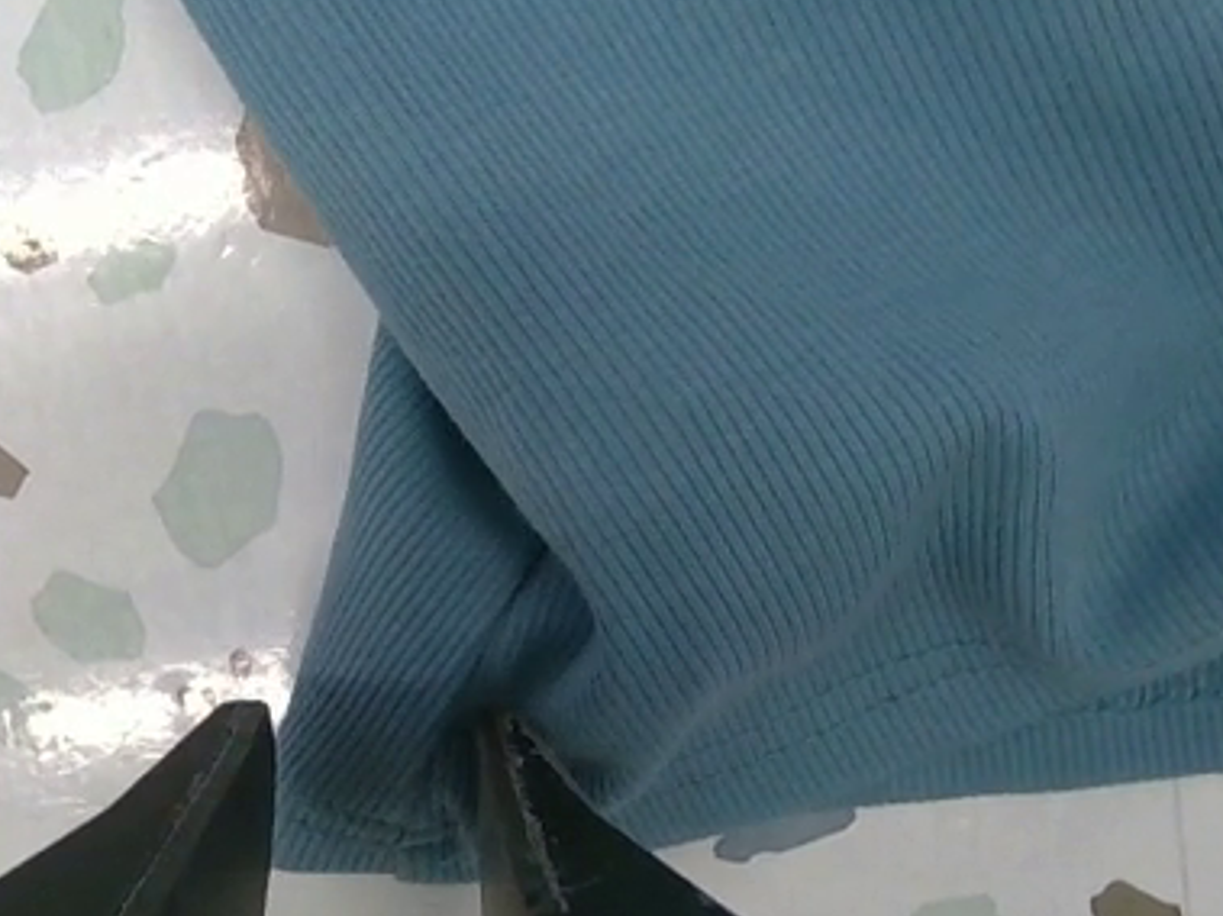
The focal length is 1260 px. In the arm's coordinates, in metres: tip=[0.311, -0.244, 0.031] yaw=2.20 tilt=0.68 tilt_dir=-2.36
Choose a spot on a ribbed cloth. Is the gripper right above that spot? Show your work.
Ribbed cloth: pixel (876, 169)
Where the gripper would land: (371, 734)
Offset right in the image ~ 0.055 m
Offset up in the image ~ 0.064 m
Image right, in the arm's axes = (cos(yaw), sin(yaw)) = (cos(2.20), sin(2.20)) = (-0.589, 0.808)
Image up, in the arm's axes = (-sin(yaw), cos(yaw)) = (-0.808, -0.589)
Move = offset right * image right + offset up * image up = 0.055 * (-0.589, 0.808) + 0.064 * (-0.808, -0.589) = (-0.084, 0.007) m
New position = tip + move = (0.311, -0.244) + (-0.084, 0.007) = (0.227, -0.237) m
Distance to move = sqrt((-0.084)**2 + 0.007**2) = 0.084 m
Lined up (within 0.02 m)? 0.084 >= 0.02, so no
